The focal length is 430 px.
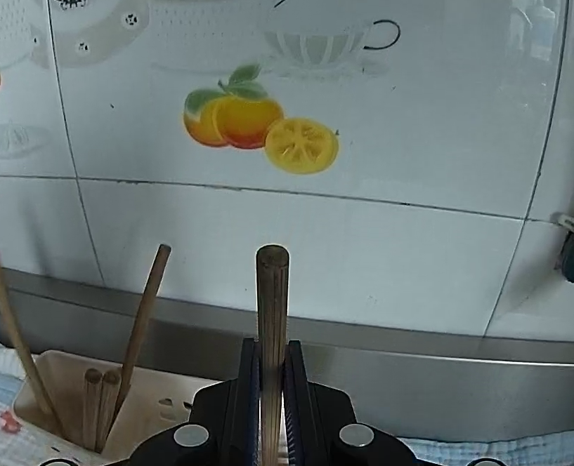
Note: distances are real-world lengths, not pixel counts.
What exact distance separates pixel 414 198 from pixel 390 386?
0.513 ft

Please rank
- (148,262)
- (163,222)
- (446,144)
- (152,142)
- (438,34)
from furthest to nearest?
(148,262) > (163,222) > (152,142) > (446,144) > (438,34)

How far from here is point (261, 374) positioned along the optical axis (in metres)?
0.113

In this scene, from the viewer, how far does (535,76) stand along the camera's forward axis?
21.3 centimetres

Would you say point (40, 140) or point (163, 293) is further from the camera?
point (163, 293)

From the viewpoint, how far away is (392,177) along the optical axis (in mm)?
266

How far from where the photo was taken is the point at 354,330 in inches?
12.98

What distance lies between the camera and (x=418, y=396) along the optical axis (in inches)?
12.90

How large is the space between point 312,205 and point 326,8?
0.416ft

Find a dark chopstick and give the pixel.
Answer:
(272, 287)

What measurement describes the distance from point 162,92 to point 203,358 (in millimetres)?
216

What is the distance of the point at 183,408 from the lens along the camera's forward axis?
0.871 feet

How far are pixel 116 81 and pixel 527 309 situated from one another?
1.128ft

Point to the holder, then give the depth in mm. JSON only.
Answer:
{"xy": [67, 377], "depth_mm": 260}

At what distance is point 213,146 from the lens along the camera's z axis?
276mm

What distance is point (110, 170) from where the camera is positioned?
0.299 meters

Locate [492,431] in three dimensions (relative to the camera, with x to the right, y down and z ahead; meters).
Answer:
(0.194, 0.183, 0.339)

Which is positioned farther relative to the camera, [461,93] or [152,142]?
[152,142]

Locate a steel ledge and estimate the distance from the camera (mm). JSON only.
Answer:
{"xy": [442, 364], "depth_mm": 306}

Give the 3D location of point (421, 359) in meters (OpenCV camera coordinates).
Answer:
(0.103, 0.095, 0.307)
